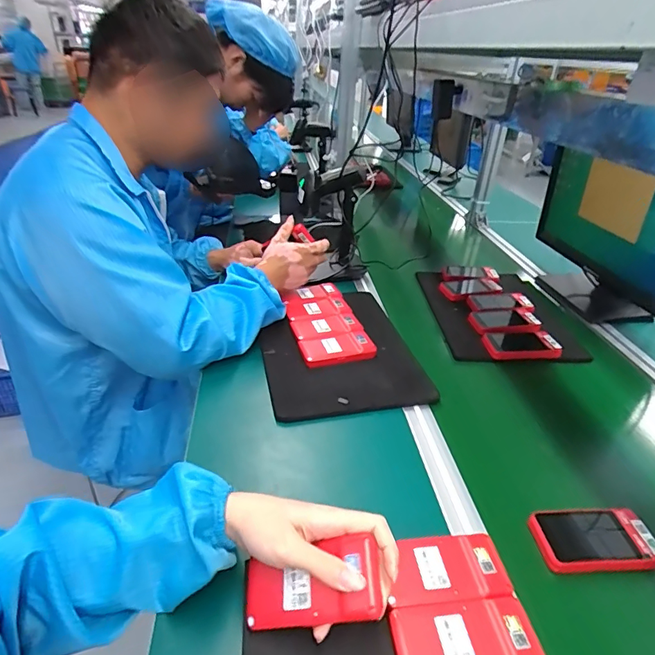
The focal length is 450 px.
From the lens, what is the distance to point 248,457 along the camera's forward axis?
57.9cm

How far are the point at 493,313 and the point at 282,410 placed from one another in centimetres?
50.4

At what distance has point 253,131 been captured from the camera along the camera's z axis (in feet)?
4.432

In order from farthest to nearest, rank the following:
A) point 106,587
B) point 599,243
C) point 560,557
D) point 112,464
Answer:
1. point 599,243
2. point 112,464
3. point 560,557
4. point 106,587

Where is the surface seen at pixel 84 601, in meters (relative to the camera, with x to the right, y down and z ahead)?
(-0.204, 0.230, 0.375)

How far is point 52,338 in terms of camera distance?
72.4cm

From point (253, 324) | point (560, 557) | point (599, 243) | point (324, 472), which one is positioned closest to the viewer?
point (560, 557)

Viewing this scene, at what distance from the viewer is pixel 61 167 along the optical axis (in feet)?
2.100

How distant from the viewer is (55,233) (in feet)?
1.983

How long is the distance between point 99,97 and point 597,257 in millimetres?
1039

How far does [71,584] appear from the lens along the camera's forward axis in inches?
14.92

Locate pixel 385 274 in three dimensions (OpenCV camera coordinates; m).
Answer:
(0.133, -0.122, 1.032)

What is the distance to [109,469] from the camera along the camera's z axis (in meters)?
0.843

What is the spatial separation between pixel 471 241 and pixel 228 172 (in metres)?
0.803

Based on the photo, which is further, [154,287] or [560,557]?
[154,287]

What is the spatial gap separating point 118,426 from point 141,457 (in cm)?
7.8

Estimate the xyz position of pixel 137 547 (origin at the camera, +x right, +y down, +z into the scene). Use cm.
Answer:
(-16.4, 18.9, 38.5)

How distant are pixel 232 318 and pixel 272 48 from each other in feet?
2.914

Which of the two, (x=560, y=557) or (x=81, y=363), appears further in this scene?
(x=81, y=363)

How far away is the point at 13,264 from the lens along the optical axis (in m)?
0.647

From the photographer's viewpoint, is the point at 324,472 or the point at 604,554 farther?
the point at 324,472

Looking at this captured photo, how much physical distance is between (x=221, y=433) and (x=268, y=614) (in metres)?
0.258

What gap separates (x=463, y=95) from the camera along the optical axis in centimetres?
83.6
